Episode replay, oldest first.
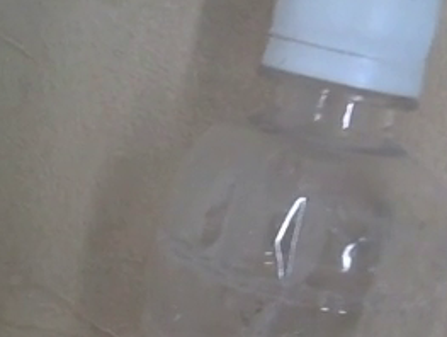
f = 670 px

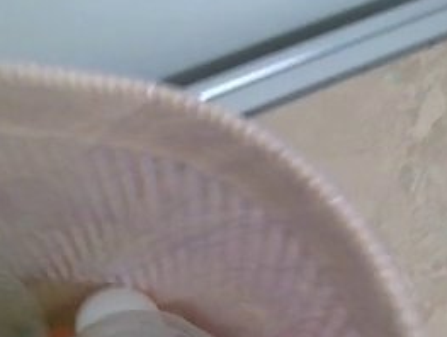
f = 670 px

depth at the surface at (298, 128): 0.500 metres
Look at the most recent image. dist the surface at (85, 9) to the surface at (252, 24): 0.148 metres
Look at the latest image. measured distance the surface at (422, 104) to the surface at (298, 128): 0.097 metres
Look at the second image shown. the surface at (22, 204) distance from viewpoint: 0.187 metres
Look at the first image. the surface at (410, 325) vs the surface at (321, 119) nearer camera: the surface at (321, 119)
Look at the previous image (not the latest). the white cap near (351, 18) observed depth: 0.117 metres
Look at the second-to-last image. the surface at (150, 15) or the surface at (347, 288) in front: the surface at (347, 288)
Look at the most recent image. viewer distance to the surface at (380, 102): 0.508 metres
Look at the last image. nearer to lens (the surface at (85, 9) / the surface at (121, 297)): the surface at (121, 297)
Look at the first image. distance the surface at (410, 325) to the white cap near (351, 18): 0.090 metres
